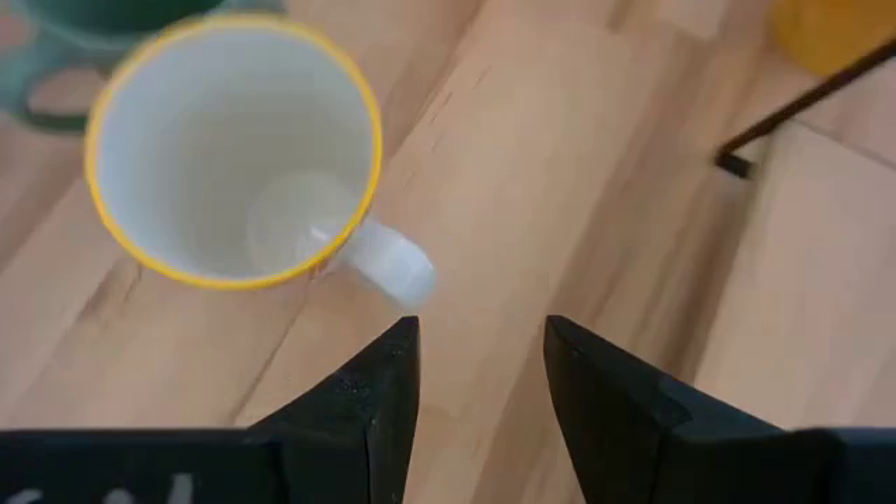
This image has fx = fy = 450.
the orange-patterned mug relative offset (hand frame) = 0.08 m left, 0.06 m up, 0.07 m forward
